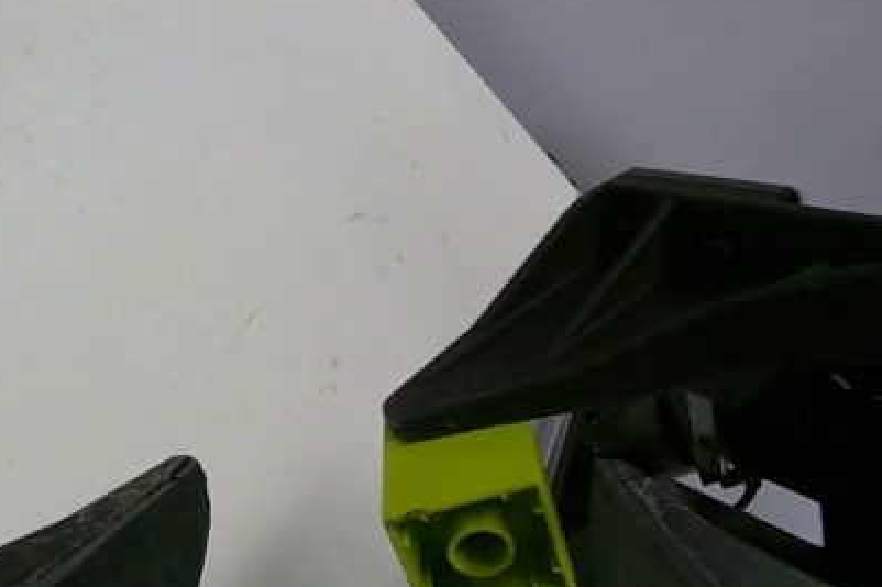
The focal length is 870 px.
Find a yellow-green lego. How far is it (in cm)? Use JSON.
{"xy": [469, 504], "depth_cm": 16.8}
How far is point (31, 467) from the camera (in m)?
0.331
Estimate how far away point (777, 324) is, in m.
0.161
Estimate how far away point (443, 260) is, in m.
0.560
